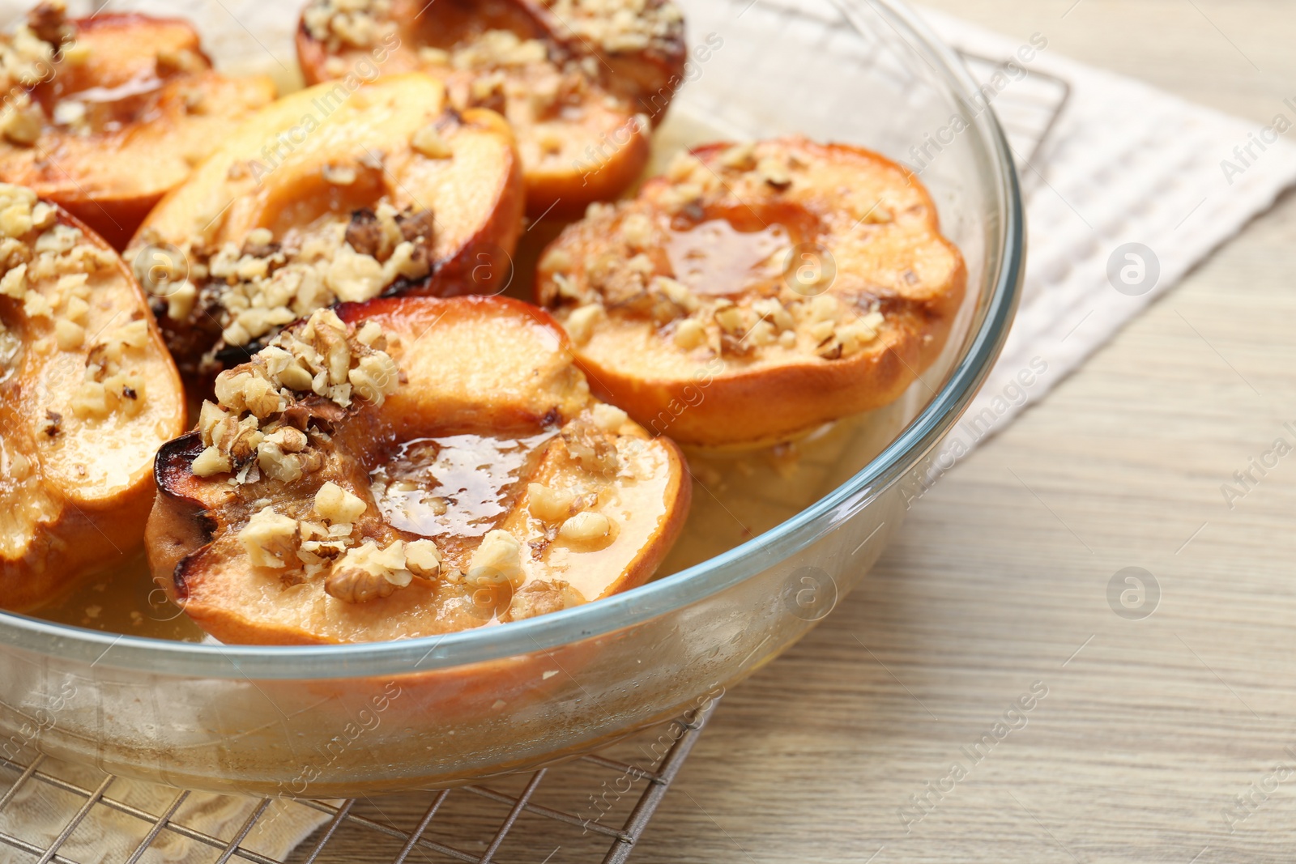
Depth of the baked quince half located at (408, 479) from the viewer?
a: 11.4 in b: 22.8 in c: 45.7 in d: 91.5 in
a
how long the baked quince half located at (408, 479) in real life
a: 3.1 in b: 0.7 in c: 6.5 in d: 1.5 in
a
